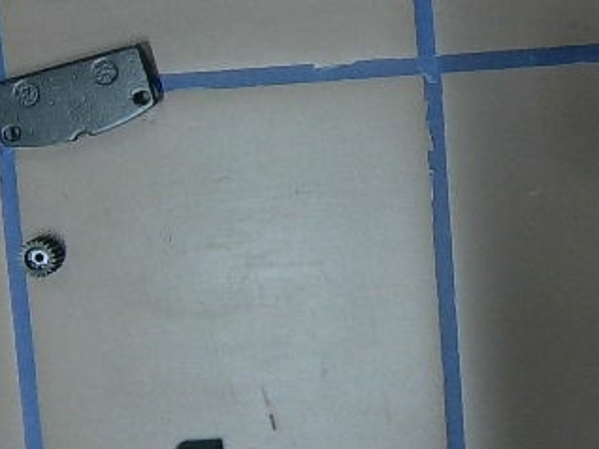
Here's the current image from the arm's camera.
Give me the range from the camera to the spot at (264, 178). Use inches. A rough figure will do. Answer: 19 inches
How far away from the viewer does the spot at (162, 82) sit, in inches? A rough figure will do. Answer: 19 inches
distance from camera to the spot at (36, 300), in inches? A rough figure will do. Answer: 21 inches
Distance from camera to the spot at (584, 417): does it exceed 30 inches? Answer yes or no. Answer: no
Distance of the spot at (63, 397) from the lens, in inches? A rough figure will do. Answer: 21 inches
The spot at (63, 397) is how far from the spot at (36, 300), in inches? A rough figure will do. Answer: 2 inches
